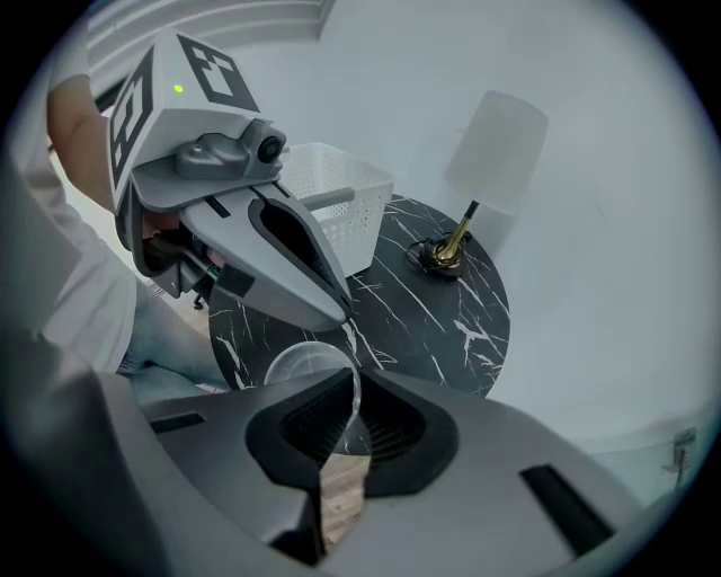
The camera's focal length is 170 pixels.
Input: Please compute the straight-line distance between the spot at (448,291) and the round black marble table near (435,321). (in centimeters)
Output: 9.6
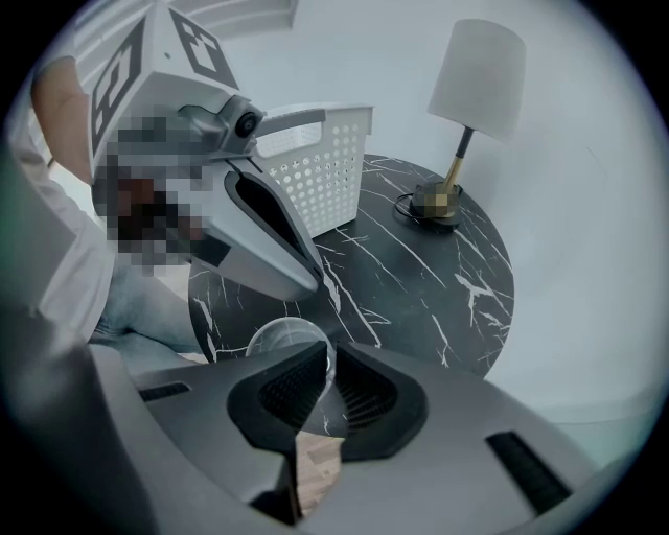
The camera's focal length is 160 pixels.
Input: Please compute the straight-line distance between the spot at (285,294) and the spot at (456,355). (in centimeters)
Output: 25.0
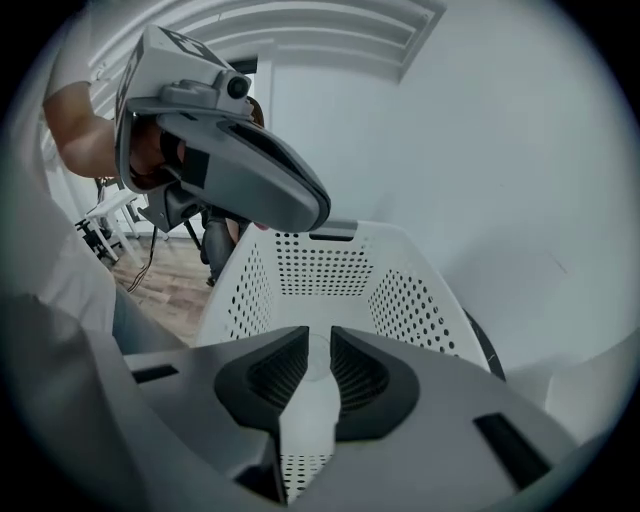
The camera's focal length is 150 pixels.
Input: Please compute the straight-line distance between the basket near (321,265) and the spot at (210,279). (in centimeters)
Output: 126.8
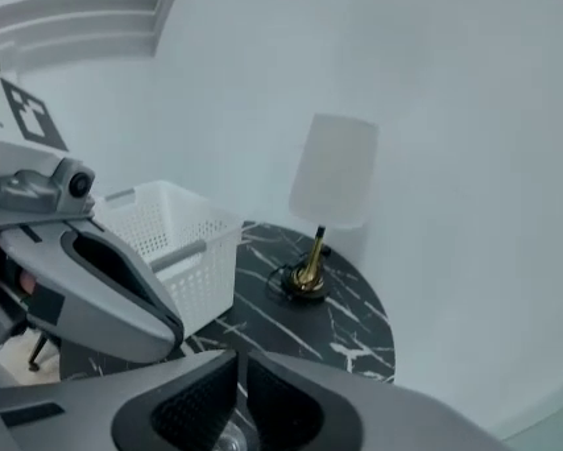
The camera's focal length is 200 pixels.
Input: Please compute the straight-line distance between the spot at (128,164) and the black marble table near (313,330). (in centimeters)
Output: 150.9
